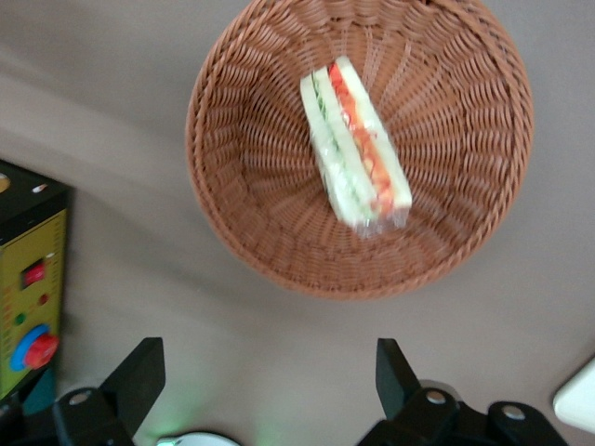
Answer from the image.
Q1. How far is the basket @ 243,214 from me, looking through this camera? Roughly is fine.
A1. The basket @ 243,214 sits about 372 mm away.

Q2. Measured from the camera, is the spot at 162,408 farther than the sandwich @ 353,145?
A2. yes

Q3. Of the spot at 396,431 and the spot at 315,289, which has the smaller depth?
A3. Looks like the spot at 396,431.

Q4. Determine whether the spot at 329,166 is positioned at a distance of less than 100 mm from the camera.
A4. no

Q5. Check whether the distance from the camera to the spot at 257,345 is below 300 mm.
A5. no

